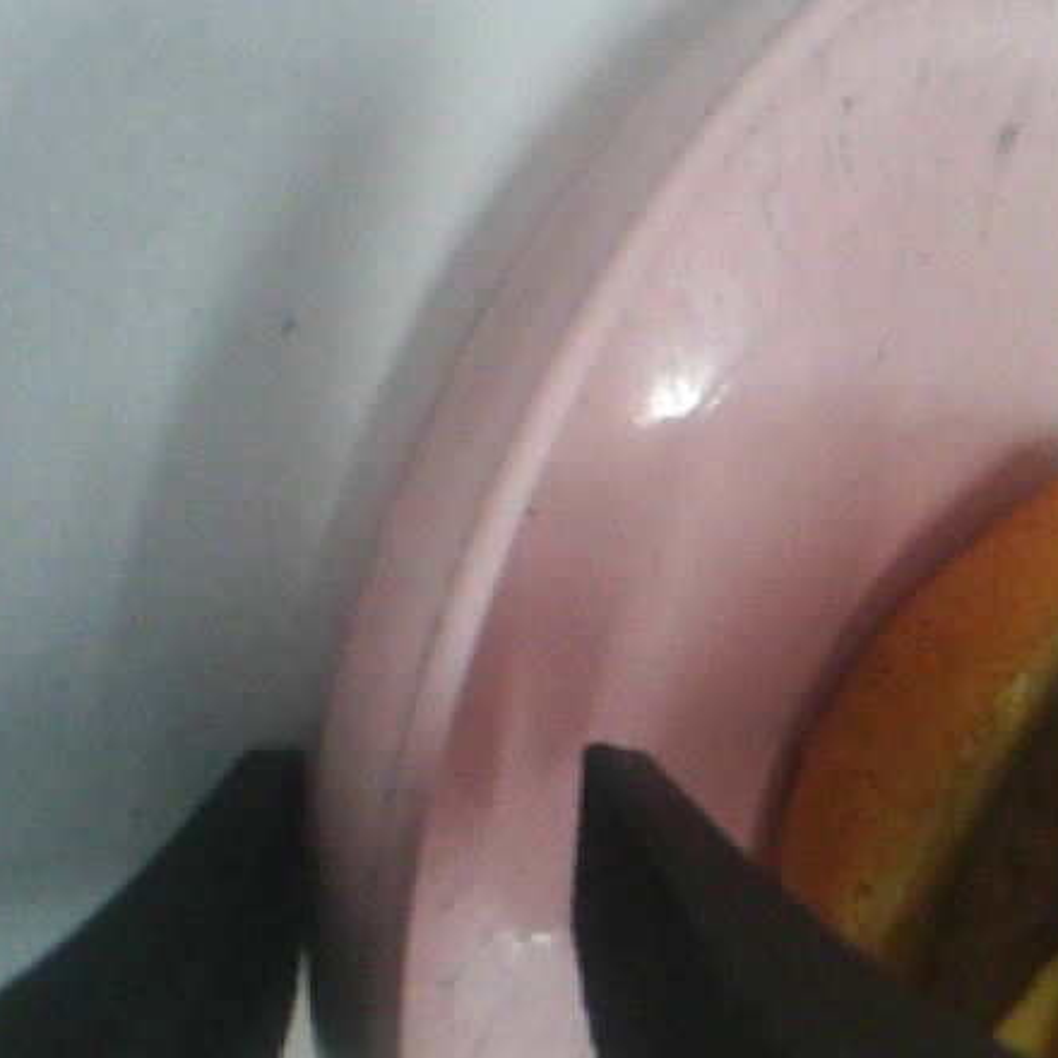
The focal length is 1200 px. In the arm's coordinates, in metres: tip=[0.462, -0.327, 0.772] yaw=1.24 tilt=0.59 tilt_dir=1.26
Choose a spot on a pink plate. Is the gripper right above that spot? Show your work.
Pink plate: at (749, 434)
Going straight down, the gripper lands at: (422, 829)
Offset right in the image ≈ 0.045 m
Offset up in the image ≈ 0.035 m
Image right, in the arm's axes = (cos(yaw), sin(yaw)) = (cos(1.24), sin(1.24)) = (0.325, 0.946)
Image up, in the arm's axes = (-sin(yaw), cos(yaw)) = (-0.946, 0.325)
Move = offset right · image right + offset up · image up = 0.045 · (0.325, 0.946) + 0.035 · (-0.946, 0.325) = (-0.018, 0.054) m
Target = tip + move = (0.462, -0.327) + (-0.018, 0.054) = (0.444, -0.273) m
Distance to move = √((-0.018)² + 0.054²) = 0.057 m
Lined up (within 0.02 m)? 0.057 ≥ 0.02, so no
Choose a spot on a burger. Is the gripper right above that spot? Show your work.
Burger: at (1015, 749)
Going straight down, the gripper lands at: (422, 829)
Offset right in the image ≈ 0.065 m
Offset up in the image ≈ 0.000 m
Image right, in the arm's axes = (cos(yaw), sin(yaw)) = (cos(1.24), sin(1.24)) = (0.325, 0.946)
Image up, in the arm's axes = (-sin(yaw), cos(yaw)) = (-0.946, 0.325)
Move = offset right · image right + offset up · image up = 0.065 · (0.325, 0.946) + 0.000 · (-0.946, 0.325) = (0.021, 0.061) m
Target = tip + move = (0.462, -0.327) + (0.021, 0.061) = (0.483, -0.266) m
Distance to move = √(0.021² + 0.061²) = 0.065 m
Lined up (within 0.02 m)? 0.065 ≥ 0.02, so no
